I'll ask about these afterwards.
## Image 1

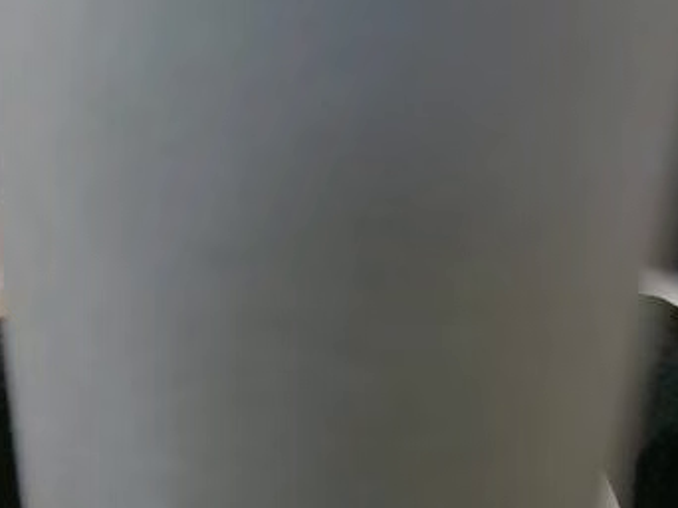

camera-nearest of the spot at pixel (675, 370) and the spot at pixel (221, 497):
The spot at pixel (221, 497)
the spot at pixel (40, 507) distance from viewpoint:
6 centimeters
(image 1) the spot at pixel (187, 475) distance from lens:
6 centimeters
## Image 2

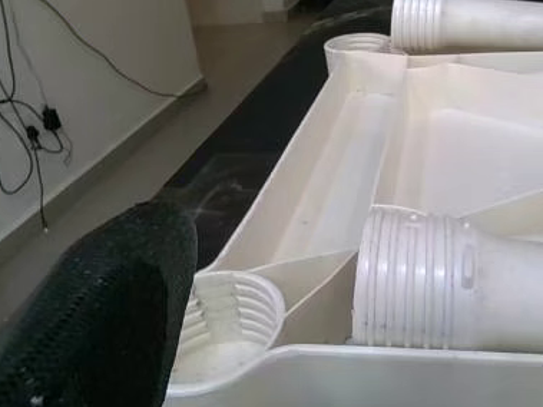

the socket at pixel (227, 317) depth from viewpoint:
19 centimeters
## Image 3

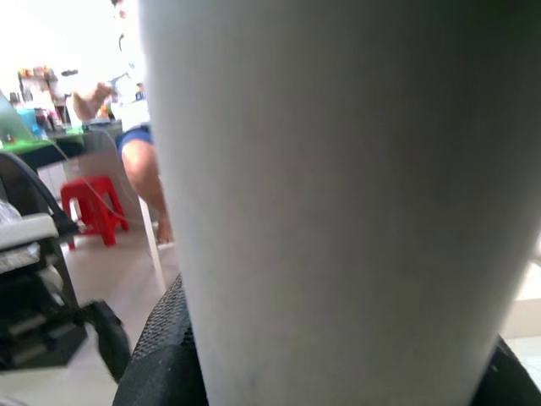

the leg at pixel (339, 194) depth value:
5 centimeters
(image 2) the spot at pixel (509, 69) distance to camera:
37 centimeters
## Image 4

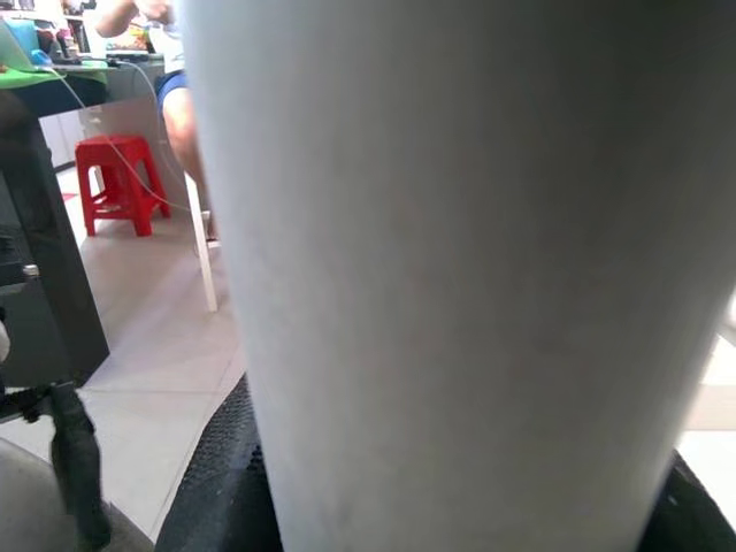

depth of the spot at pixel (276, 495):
7 centimeters
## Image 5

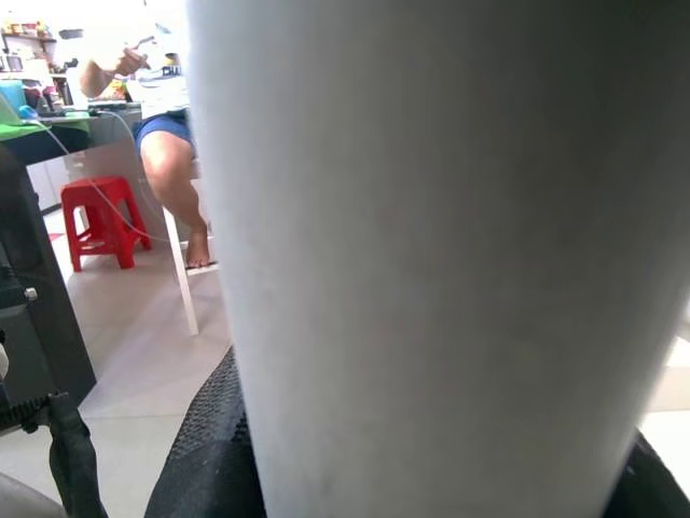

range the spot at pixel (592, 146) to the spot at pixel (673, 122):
1 centimeter
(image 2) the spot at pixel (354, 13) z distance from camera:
65 centimeters
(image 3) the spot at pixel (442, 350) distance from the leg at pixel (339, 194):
3 centimeters
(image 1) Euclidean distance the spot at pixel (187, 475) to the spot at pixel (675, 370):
5 centimeters
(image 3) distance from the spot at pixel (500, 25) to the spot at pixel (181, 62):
4 centimeters
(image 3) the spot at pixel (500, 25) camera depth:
4 centimeters
